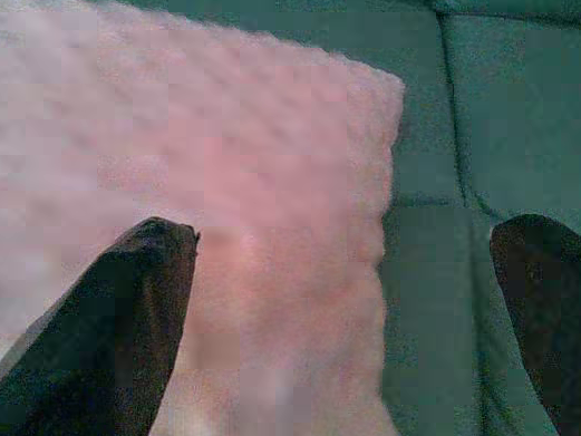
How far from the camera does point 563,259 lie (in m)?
0.07

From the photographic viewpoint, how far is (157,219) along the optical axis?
105mm

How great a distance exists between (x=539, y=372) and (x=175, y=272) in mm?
73

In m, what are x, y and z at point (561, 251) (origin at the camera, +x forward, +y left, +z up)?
(0.076, -0.048, -0.006)

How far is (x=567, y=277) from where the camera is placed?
72mm

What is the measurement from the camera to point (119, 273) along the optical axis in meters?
0.07

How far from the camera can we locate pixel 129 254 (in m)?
0.08

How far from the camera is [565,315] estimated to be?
0.237ft

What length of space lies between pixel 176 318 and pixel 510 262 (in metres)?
0.07

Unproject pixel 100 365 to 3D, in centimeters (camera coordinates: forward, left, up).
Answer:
(6.2, 2.5, -2.0)

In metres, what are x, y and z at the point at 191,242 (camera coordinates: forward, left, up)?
(0.104, 0.023, -0.006)

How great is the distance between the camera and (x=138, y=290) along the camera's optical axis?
70mm

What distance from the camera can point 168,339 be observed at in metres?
0.09

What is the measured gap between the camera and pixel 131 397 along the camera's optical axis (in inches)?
2.86
